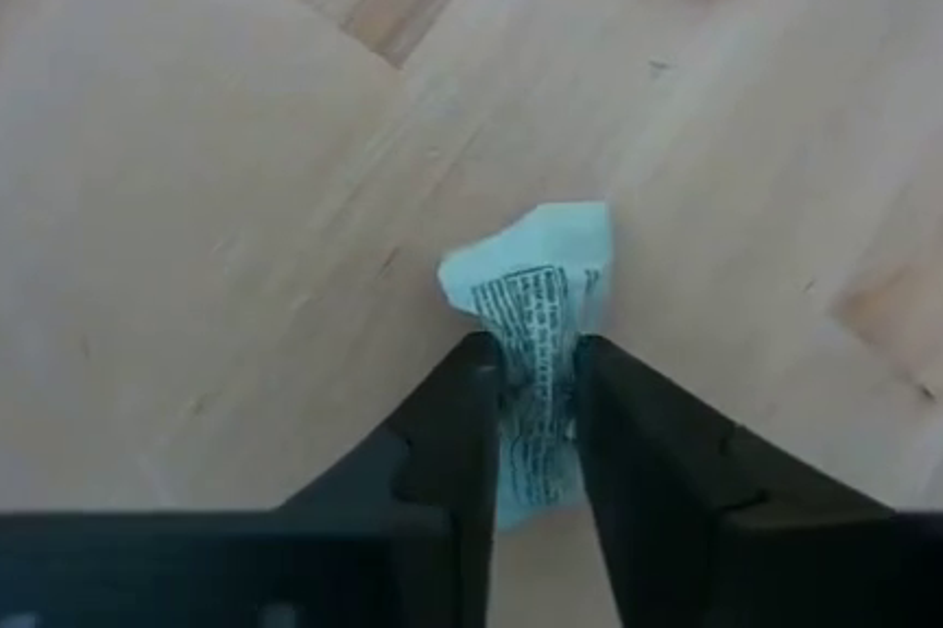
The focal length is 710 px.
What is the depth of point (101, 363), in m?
0.098
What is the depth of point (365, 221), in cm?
10.5
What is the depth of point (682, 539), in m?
0.065
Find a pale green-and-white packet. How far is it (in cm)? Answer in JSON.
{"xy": [529, 293], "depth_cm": 10.7}
